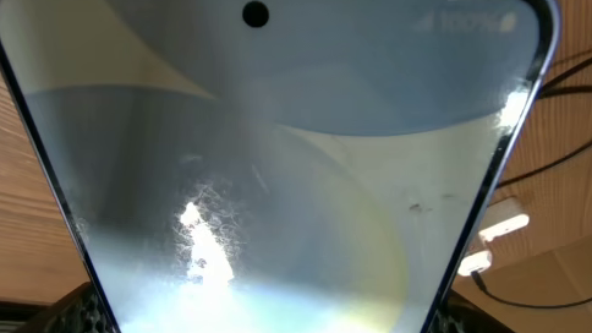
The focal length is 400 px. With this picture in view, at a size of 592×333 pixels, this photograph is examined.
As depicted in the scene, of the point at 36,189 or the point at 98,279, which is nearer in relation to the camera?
the point at 98,279

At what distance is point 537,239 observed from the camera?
0.70 m

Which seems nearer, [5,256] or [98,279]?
[98,279]

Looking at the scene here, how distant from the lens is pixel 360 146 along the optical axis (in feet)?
0.21

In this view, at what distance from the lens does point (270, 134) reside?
6.3 cm

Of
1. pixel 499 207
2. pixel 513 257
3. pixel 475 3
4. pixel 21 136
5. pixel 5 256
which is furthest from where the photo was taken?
pixel 513 257

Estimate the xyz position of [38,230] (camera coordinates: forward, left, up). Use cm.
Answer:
(30.0, 20.3, -5.1)

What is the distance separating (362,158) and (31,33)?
53 mm

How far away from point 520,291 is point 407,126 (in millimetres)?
894

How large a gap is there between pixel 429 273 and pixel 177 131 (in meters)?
0.06

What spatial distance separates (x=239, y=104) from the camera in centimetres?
6.0

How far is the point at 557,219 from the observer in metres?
0.62

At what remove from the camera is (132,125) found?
6.2 cm

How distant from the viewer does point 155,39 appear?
55 mm

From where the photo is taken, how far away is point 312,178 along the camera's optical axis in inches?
2.66

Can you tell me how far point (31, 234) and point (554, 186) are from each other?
1.830ft

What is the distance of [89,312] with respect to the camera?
0.08m

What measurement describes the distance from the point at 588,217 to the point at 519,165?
0.35 meters

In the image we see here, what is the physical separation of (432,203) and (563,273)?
2.913 ft

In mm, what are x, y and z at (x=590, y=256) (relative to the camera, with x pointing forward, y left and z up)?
(776, -551, -169)

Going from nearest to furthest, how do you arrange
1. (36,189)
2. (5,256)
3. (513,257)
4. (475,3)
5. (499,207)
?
(475,3), (36,189), (5,256), (499,207), (513,257)

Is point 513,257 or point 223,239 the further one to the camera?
point 513,257

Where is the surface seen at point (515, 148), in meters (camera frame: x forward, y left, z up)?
(0.380, -0.203, 0.017)
